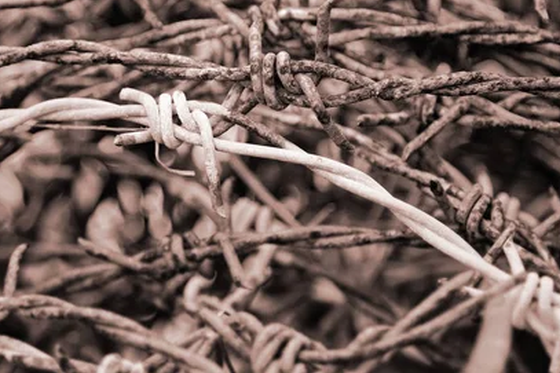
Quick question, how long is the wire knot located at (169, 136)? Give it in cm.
Roughly 3 cm.
